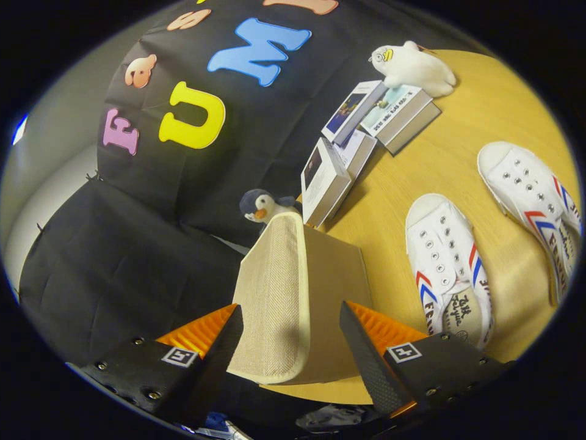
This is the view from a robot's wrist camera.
sensor-to-wooden table at 382,183 distance:
14.7 inches
farther-by the spot at pixel 418,311 vs the spot at pixel 319,345:
1.6 inches
the small penguin plush at 259,206 z distance from camera:
21.3 inches
